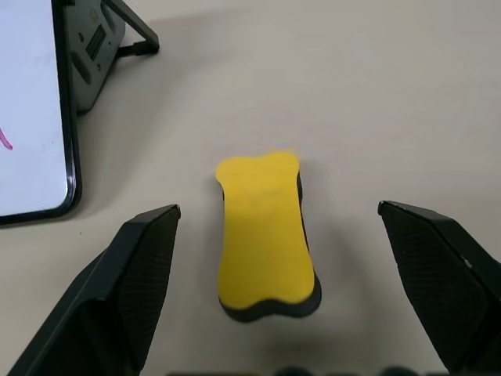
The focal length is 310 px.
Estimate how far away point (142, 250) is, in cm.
7.1
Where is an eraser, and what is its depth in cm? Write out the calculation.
Location: (266, 236)
Edge pixels: (223, 243), (305, 232)
Span in the image = sqrt((305 - 223)^2 + (243 - 232)^2) = 83 px
True span: about 2.9 cm
Distance from the camera = focal length * true span / span in the image = 310 * 2.9 / 83 = 10.8 cm
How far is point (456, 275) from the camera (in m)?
0.066
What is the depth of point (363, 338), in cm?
9.8
